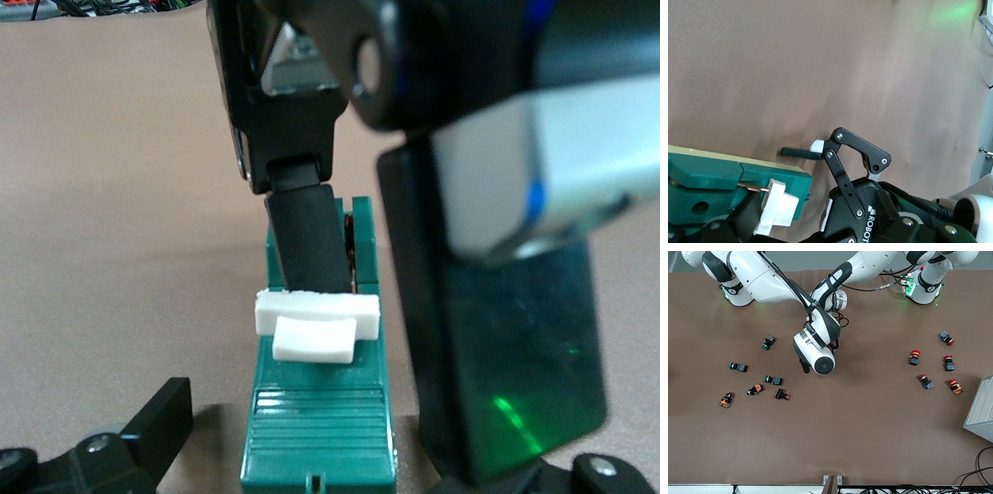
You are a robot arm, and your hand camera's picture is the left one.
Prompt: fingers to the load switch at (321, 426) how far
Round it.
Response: roughly 0.05m

